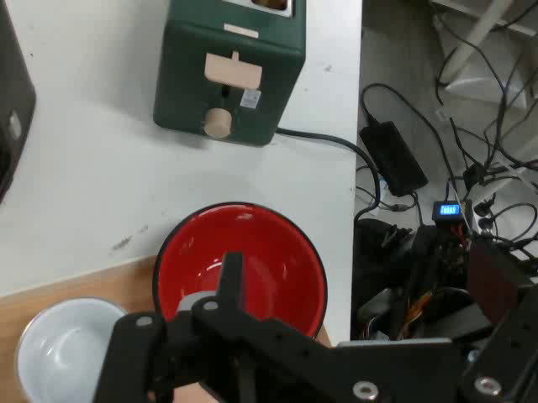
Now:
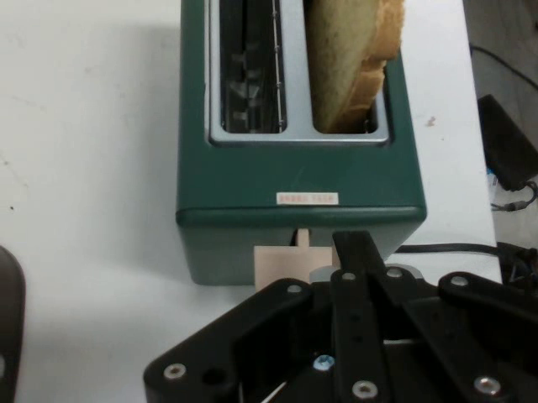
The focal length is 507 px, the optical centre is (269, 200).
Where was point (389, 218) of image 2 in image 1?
[285, 53]
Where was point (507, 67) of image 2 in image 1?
[408, 105]
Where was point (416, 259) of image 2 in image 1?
[304, 142]
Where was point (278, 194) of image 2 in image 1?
[225, 24]
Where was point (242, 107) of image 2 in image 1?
hidden
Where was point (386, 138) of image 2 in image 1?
[290, 14]
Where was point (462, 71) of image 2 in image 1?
[354, 44]
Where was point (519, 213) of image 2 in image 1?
[401, 214]
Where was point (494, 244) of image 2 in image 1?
[355, 145]
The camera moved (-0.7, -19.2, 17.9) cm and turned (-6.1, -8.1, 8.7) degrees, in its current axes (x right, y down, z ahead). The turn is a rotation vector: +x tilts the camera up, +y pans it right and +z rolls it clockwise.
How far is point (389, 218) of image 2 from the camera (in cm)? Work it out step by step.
In image 1: (285, 53)
Lens distortion: small
Corrected for the turn = (285, 53) rotated by (6.1, 8.1, -8.7) degrees = (331, -16)
Disparity in y = -16 - 218 = -234 px
Pixels from centre = -16 - 200 = -216 px
Depth = (focal length * move down - pixels from centre * move ahead) / disparity = (507 * (-19.2) - (-216) * 17.9) / (-234) = (-9734.4 - (-3866.4)) / (-234) = -5868 / (-234) = 25.1 cm
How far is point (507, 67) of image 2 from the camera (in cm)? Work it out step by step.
In image 1: (408, 105)
Lens distortion: small
Corrected for the turn = (408, 105) rotated by (6.1, 8.1, -8.7) degrees = (472, 14)
Disparity in y = 14 - 67 = -53 px
Pixels from centre = 14 - 200 = -186 px
Depth = (focal length * move down - pixels from centre * move ahead) / disparity = (507 * (-19.2) - (-186) * 17.9) / (-53) = (-9734.4 - (-3329.4)) / (-53) = -6405 / (-53) = 120.8 cm
